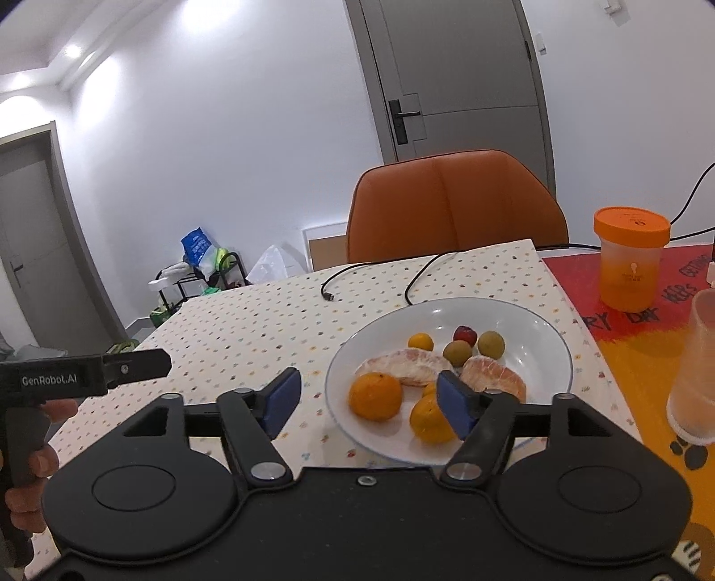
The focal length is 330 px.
The way the orange-lidded container at (x=634, y=237) must go, vertically in the frame, to land at the white plate at (x=537, y=351) is down.
As the camera sees it, getting the small orange at (x=376, y=394) to the orange-lidded container at (x=634, y=237) takes a move of 27.0 centimetres to the right, 13.7 centimetres up and 0.9 centimetres forward.
from the camera's view, the small orange at (x=376, y=394) is, relative to the white plate at (x=537, y=351), on the left.
